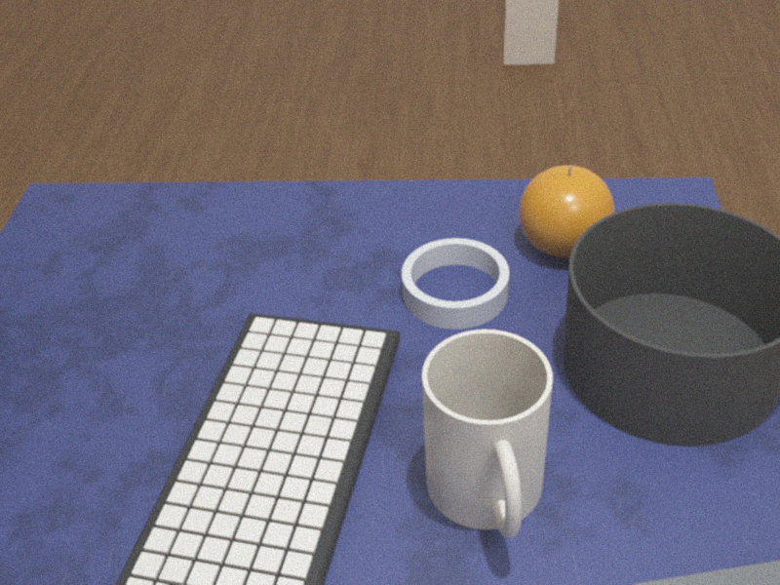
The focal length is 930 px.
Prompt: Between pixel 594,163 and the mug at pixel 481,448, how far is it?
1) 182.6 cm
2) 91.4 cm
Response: 1

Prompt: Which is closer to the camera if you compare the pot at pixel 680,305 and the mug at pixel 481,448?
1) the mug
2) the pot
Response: 1

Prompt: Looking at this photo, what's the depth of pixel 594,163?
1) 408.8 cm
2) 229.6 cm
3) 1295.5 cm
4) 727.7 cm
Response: 2

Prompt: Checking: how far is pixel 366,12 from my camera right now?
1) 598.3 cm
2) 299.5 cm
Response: 2

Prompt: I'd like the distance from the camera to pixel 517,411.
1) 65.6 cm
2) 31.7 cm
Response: 1

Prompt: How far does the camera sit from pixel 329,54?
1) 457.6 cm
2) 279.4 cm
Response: 2

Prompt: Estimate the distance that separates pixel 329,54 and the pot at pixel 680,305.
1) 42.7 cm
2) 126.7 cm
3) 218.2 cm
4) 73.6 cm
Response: 3

